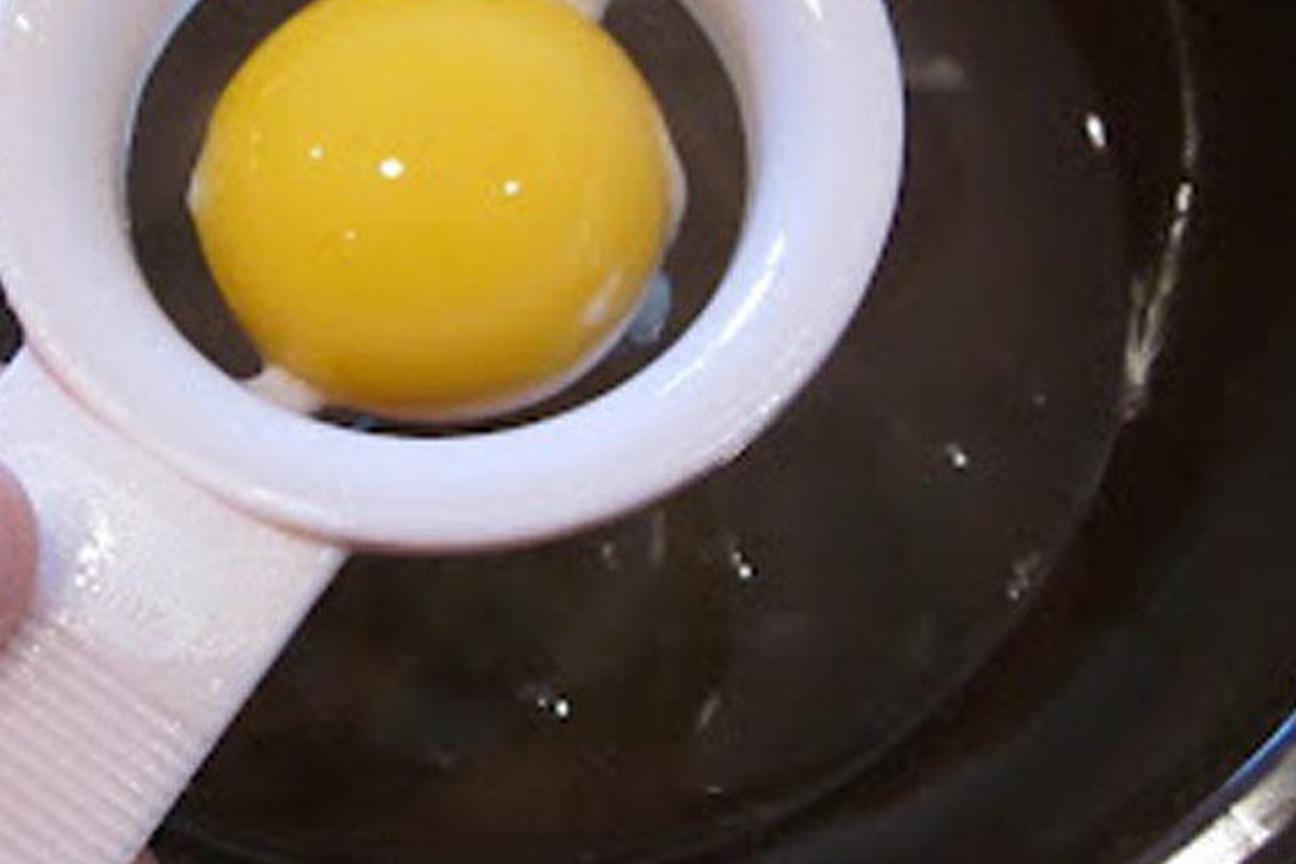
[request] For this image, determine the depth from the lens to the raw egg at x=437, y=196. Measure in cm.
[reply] The camera is 23.8 cm from the raw egg at x=437, y=196.
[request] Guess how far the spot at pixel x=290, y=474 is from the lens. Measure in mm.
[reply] Its depth is about 226 mm.
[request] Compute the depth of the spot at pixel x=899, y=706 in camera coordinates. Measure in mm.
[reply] Maybe 272 mm.
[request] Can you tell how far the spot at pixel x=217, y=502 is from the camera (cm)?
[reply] I'd estimate 22.6 cm.
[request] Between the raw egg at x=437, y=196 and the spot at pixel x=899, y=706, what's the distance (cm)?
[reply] The distance is about 6.6 cm.
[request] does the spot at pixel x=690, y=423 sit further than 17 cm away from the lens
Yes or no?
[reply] Yes.
